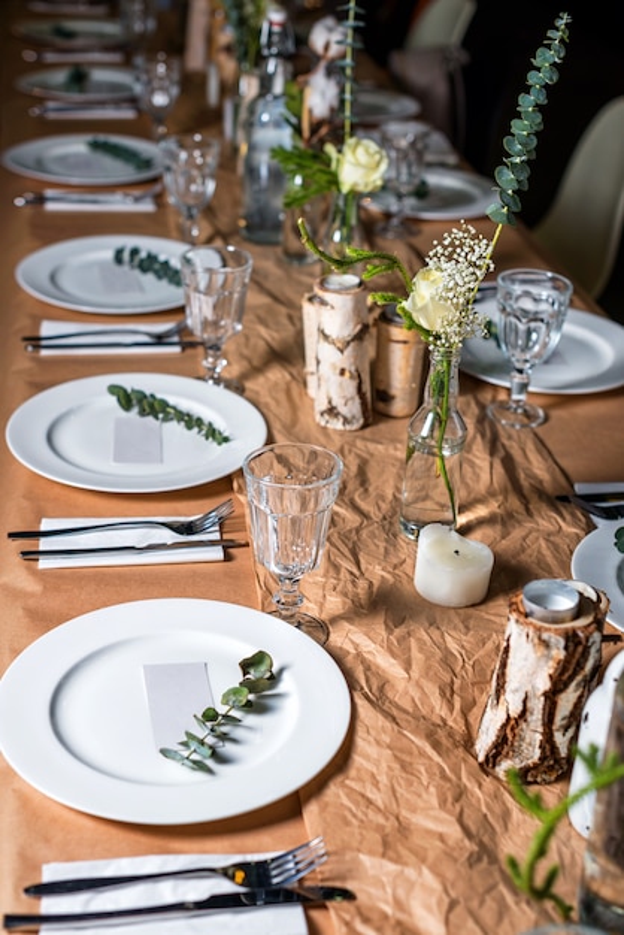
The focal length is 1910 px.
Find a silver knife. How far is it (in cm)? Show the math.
Pixel: (127, 548)
Opposite edges: (20, 554), (247, 542)
Span in the image = sqrt((247 - 20)^2 + (554 - 542)^2) = 227 px
Physical span: about 21.0 cm
Depth = focal length * physical span / span in the image = 1910 * 21.0 / 227 = 176.7 cm
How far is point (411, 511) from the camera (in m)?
1.839
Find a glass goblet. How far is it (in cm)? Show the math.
Pixel: (291, 520)
Opposite edges: (288, 442), (299, 629)
Span in the image = sqrt((299 - 288)^2 + (629 - 442)^2) = 187 px
Physical span: about 16.3 cm
Depth = focal length * physical span / span in the image = 1910 * 16.3 / 187 = 166.5 cm
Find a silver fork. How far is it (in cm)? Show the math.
Pixel: (233, 871)
Opposite edges: (24, 892), (326, 859)
Span in the image = sqrt((326 - 24)^2 + (892 - 859)^2) = 304 px
Physical span: about 22.6 cm
Depth = focal length * physical span / span in the image = 1910 * 22.6 / 304 = 142.0 cm
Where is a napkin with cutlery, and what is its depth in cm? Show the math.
Pixel: (121, 541)
Opposite edges: (39, 542), (223, 550)
Span in the image = sqrt((223 - 39)^2 + (550 - 542)^2) = 184 px
Physical span: about 17.3 cm
Depth = focal length * physical span / span in the image = 1910 * 17.3 / 184 = 179.6 cm
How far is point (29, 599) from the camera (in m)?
1.705
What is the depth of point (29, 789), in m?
1.479
